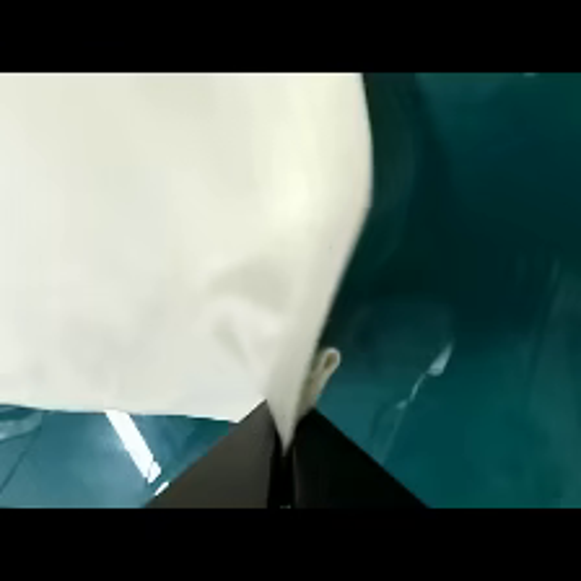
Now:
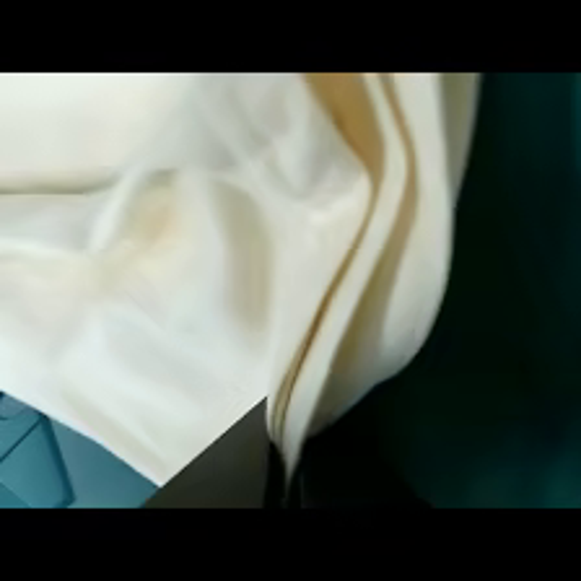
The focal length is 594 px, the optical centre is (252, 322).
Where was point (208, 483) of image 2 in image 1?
on the gripper
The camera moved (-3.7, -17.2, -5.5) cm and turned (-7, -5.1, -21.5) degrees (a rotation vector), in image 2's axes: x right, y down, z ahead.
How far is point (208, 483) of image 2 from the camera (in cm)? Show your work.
Match in image 1: it moves with the camera, so can't triangulate
Depth ≈ 11.2 cm
